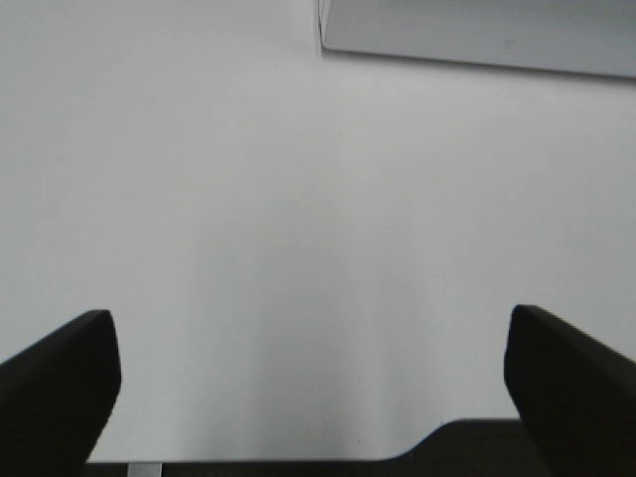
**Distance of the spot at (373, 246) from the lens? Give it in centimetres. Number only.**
37.8

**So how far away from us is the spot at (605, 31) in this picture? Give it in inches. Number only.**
16.6

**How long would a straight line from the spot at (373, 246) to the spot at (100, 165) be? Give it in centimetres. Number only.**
22.3

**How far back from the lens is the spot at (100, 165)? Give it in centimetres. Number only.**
38.8

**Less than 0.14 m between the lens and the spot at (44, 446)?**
Yes.

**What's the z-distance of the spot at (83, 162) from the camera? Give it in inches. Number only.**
15.3

